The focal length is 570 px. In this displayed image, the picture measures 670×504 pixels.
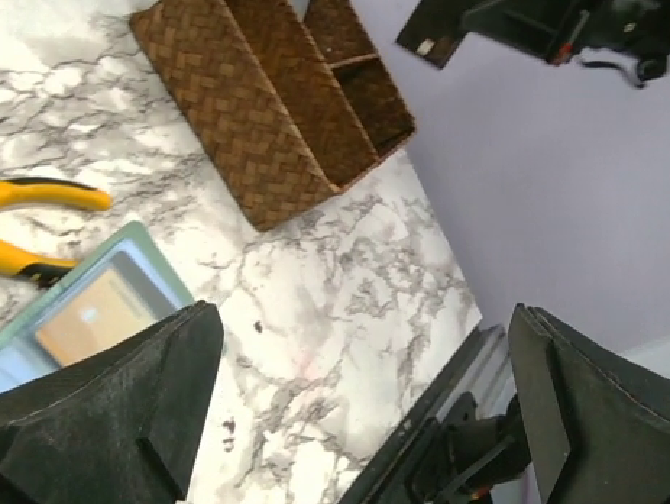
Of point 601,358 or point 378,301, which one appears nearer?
point 601,358

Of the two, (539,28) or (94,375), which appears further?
(539,28)

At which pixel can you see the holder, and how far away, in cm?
(233, 103), 41.9 cm

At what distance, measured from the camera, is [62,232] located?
0.32 meters

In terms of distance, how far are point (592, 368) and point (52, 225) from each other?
30.0 centimetres

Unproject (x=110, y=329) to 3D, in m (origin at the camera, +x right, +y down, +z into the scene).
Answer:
(-0.114, 0.040, 0.302)

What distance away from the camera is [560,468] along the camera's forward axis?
0.11 metres

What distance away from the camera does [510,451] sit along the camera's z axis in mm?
503

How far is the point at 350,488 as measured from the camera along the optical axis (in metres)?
0.43

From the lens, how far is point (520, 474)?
0.51m

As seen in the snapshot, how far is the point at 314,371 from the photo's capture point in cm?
45.2

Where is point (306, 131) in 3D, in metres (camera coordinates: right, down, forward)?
(-0.026, -0.111, 0.525)

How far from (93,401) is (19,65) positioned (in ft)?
1.04

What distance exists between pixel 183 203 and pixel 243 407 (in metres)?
0.15

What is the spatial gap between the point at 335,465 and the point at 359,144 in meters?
0.27

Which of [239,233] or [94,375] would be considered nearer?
[94,375]

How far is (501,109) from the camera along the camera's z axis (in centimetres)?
76.9

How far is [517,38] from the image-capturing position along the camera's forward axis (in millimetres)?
459
